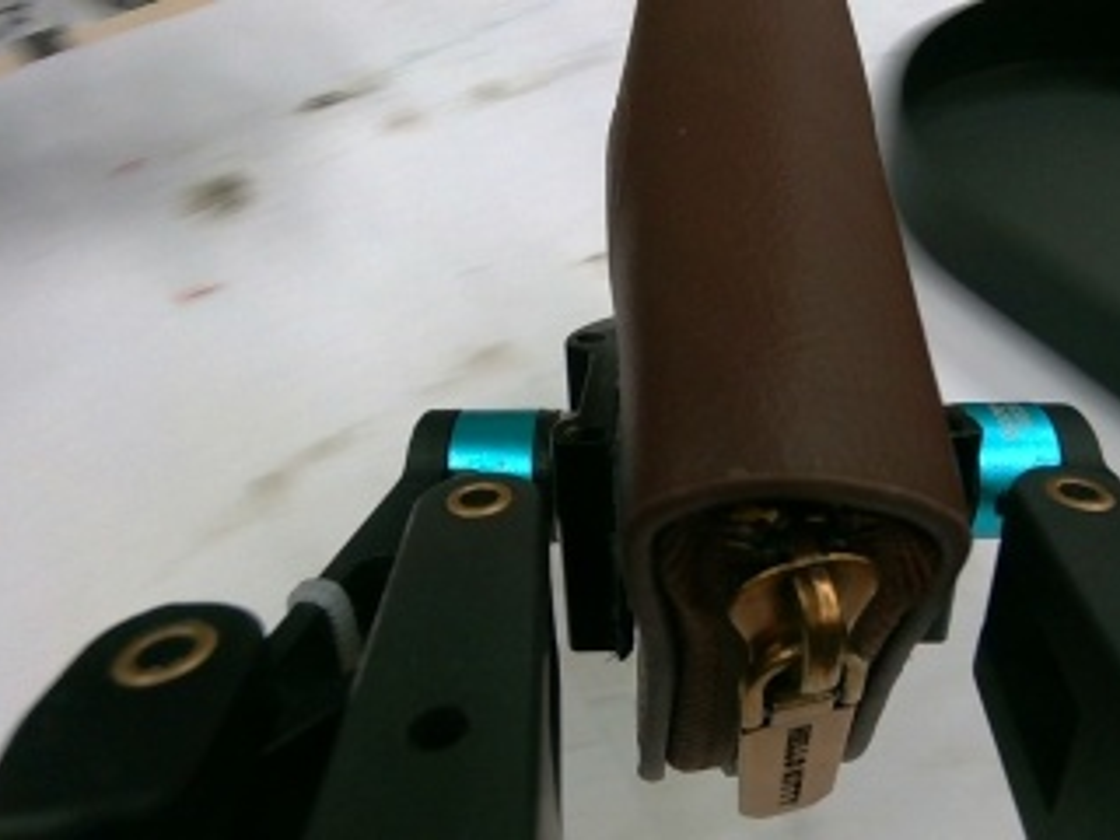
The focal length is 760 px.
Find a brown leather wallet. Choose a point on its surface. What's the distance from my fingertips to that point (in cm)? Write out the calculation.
Where the fingertips would meet: at (734, 463), depth ≈ 11.2 cm
Brown leather wallet: at (782, 411), depth ≈ 6.9 cm
Forward = object depth − fingertip depth = 6.9 − 11.2 = -4.3 cm
Right of the fingertips ≈ 0.1 cm
Down from the fingertips ≈ -0.7 cm
Distance = √(forward² + right² + down²) = √((-4.3)² + 0.1² + (-0.7)²) = 4.4 cm
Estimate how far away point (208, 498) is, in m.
0.201
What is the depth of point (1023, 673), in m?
0.074
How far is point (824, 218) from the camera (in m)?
0.081
